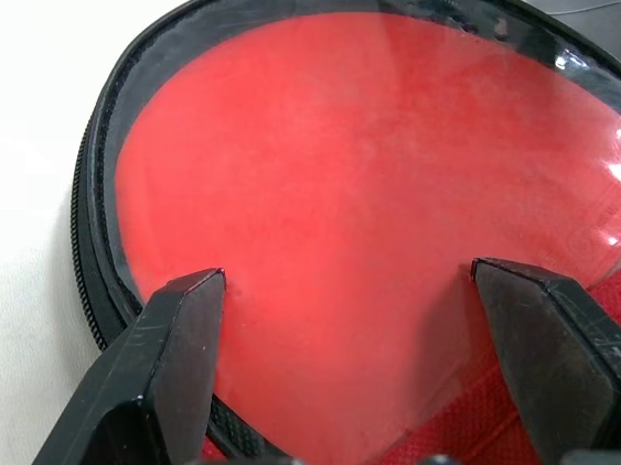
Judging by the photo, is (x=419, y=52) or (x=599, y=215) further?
(x=419, y=52)

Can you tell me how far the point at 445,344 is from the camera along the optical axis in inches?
3.97

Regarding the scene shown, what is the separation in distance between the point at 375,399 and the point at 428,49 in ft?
0.407

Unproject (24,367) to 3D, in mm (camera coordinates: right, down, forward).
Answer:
(-70, 33, 104)

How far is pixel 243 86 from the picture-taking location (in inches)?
5.64

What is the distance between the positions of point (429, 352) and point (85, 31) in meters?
0.177

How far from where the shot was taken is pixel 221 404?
0.293ft

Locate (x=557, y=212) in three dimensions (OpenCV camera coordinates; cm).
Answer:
(7.1, -0.6, 12.3)

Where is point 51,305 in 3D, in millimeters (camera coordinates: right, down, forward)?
(-68, 19, 111)

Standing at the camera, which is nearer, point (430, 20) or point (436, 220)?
point (436, 220)

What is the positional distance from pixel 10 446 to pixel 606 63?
0.686ft

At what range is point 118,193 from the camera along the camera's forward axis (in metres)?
0.112

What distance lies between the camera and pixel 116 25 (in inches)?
6.83

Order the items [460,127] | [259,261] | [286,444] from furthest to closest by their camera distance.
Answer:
[460,127], [259,261], [286,444]

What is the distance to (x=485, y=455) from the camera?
0.278 ft

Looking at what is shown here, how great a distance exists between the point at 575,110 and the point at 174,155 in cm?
13.0

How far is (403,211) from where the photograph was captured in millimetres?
122

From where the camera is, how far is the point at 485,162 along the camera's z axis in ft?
0.436

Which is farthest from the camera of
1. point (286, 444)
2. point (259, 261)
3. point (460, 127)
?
point (460, 127)

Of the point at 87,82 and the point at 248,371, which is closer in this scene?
the point at 248,371

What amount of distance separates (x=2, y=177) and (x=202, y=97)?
0.067 m

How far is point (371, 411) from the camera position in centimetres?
9.3
